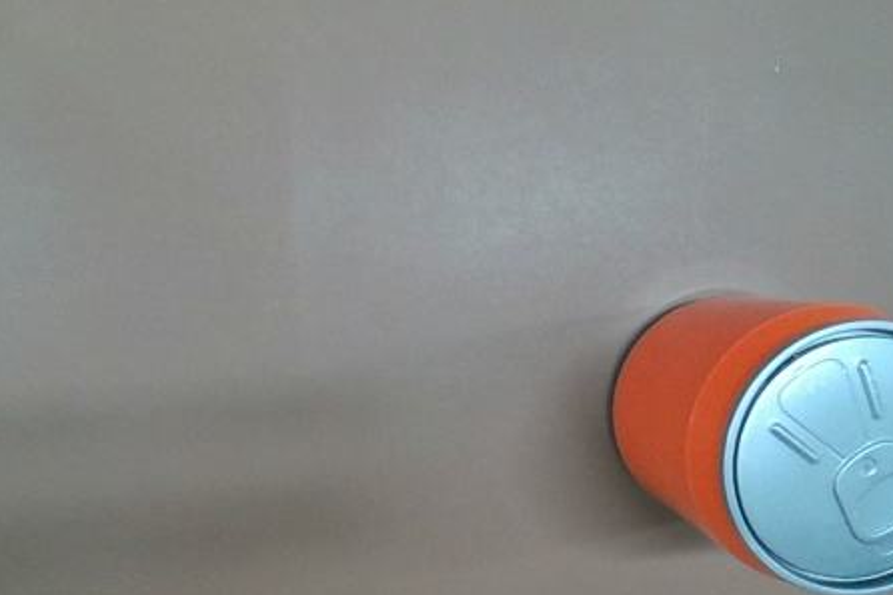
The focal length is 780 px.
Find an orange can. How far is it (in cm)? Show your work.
Pixel: (821, 437)
Endpoints: (758, 570), (851, 306)
Size in pixels = √((851 − 758)² + (570 − 306)²) = 280 px
Actual size ≈ 16.9 cm
Depth = focal length × actual size / size in pixels = 780 × 16.9 / 280 = 47.1 cm
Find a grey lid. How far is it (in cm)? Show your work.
Pixel: (861, 459)
Endpoints: (861, 321), (861, 593)
Size in pixels = 593 − 321 = 272 px
Actual size ≈ 16.5 cm
Depth = focal length × actual size / size in pixels = 780 × 16.5 / 272 = 47.3 cm
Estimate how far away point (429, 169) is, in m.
0.621
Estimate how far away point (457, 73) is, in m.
0.611
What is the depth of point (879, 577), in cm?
46.6
